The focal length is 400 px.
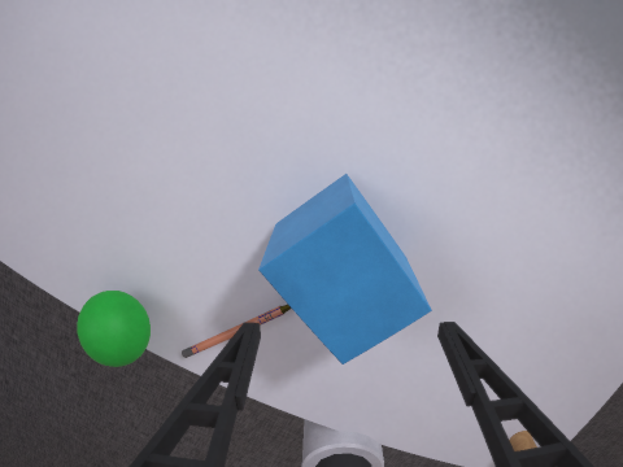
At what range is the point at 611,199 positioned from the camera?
295 mm

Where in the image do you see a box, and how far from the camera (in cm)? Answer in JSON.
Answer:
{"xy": [343, 271], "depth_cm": 22.7}

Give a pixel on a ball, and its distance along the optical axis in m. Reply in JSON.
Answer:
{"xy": [113, 328], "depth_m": 0.285}

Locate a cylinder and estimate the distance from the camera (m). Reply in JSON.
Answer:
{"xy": [522, 441], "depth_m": 0.372}

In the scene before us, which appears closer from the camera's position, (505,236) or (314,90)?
(314,90)

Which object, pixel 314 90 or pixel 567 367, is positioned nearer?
pixel 314 90

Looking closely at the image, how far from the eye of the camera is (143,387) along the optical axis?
3.890 feet

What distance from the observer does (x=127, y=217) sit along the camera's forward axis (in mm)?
316

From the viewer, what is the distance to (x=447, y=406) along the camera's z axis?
14.65 inches

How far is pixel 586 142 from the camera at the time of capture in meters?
0.280

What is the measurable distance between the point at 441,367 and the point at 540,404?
0.488 ft

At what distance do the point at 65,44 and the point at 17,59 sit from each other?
0.192ft

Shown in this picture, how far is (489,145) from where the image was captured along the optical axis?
287mm

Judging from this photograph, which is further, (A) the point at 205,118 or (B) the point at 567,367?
(B) the point at 567,367

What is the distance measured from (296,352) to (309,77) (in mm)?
234

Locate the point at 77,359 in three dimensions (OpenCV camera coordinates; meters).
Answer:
(-0.804, 0.429, 1.167)

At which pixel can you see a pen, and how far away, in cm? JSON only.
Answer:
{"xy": [231, 331], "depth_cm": 33.9}

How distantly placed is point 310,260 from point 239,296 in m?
0.132

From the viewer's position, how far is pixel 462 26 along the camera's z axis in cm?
25.8

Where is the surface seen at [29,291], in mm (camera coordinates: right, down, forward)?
(-931, 188, 1089)

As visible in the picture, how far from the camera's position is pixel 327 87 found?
0.913ft
